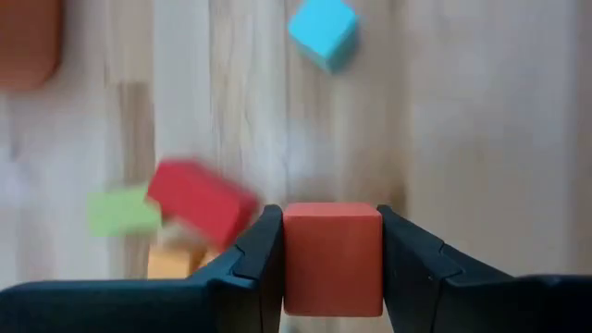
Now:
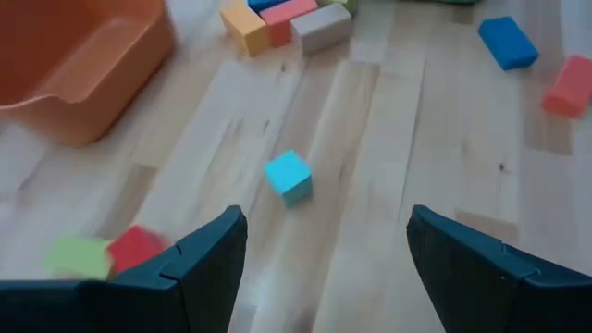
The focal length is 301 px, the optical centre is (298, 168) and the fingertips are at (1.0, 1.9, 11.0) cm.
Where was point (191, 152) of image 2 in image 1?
[178, 44]
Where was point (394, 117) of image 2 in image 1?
out of view
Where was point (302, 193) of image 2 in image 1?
[348, 47]
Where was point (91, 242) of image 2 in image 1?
[124, 194]
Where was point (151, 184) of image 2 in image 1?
[151, 100]
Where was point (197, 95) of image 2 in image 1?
out of view
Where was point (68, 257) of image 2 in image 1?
[112, 214]
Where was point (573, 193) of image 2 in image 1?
out of view
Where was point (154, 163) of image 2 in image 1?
[141, 75]
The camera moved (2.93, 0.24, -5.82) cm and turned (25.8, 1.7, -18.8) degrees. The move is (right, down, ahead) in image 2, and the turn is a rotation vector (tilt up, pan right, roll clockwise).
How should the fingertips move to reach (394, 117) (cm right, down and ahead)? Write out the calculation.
Same point in image 1: out of view, so can't triangulate
Estimated depth ≈ 29.3 cm
Right of the camera = (x − centre x) × depth / focal length = (394 − 298) × 29.3 / 301 = 9.3 cm
Down from the camera = (y − centre y) × depth / focal length = (117 − 168) × 29.3 / 301 = -5.0 cm
From the fingertips = (right, down, depth) − fingertips = (9.3, -5.0, 29.3) − (1.0, 1.9, 11.0) = (8.3, -6.9, 18.3) cm
Is that point where the fingertips would close? no
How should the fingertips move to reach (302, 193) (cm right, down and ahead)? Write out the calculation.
Same point in image 1: (348, 47)
Lens distortion: small
Without the rotation = (348, 47) rotated by (-25.8, -1.7, 18.8) degrees = (349, 206)
Shift in x = 349 − 302 = 47 px
Pixels from centre = 349 − 298 = 51 px
Depth = (focal length × move right − pixels from centre × move ahead) / shift = (301 × 2.93 − 51 × (-5.82)) / 47 = (881.93 − (-296.82)) / 47 = 1178.75 / 47 = 25.1 cm
Right of the camera = (x − centre x) × depth / focal length = (302 − 298) × 25.1 / 301 = 0.3 cm
Down from the camera = (y − centre y) × depth / focal length = (193 − 168) × 25.1 / 301 = 2.1 cm
From the fingertips = (right, down, depth) − fingertips = (0.3, 2.1, 25.1) − (1.0, 1.9, 11.0) = (-0.7, 0.2, 14.1) cm
Is that point where the fingertips would close? no
